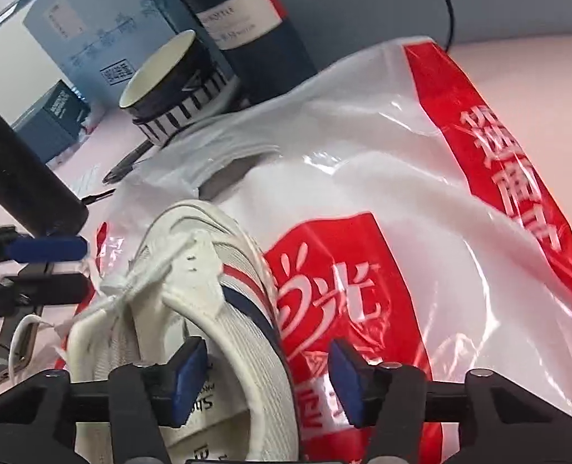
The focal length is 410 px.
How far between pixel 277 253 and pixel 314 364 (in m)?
0.081

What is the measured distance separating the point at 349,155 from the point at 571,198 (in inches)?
5.71

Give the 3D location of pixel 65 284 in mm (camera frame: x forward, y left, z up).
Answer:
(229, 135, -31)

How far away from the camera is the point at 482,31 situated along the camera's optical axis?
303 millimetres

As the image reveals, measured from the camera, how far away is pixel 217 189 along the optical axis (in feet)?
1.010

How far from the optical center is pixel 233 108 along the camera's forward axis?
1.247 ft

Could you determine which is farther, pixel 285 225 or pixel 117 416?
pixel 285 225

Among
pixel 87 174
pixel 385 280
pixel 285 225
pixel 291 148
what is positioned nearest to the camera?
pixel 385 280

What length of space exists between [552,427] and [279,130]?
26.3 cm

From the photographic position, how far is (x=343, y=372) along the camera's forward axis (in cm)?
11.2

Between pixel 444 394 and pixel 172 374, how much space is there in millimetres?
67

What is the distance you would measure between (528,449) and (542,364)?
98 mm

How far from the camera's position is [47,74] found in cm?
186.3

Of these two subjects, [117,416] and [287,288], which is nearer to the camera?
[117,416]

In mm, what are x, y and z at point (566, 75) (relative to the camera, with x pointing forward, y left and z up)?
(237, -206, 116)

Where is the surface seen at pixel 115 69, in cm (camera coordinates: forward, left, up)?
(62.6, 28.6, 28.0)

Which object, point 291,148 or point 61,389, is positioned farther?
point 291,148

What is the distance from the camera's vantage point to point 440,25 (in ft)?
1.034

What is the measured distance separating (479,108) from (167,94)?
28.3cm

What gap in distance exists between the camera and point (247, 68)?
1.104 feet

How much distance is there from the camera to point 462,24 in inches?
12.00

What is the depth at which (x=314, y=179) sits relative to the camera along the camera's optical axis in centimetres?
27.8

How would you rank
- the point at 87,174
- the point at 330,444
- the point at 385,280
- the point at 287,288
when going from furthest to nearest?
the point at 87,174 > the point at 287,288 > the point at 385,280 > the point at 330,444
